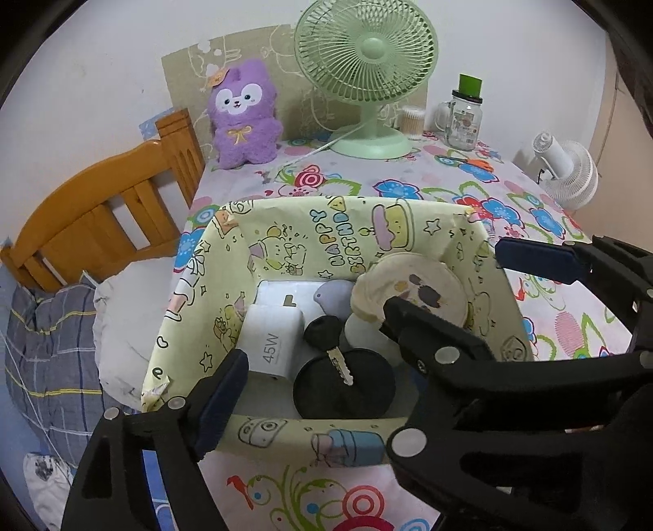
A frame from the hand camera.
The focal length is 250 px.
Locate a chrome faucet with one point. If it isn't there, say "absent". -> absent
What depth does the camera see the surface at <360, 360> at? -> 16.3 centimeters
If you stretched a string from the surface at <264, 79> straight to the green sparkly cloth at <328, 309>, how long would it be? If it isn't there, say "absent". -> absent
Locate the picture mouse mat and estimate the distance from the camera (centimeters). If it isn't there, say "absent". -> absent
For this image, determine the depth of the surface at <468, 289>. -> 15.5 centimeters
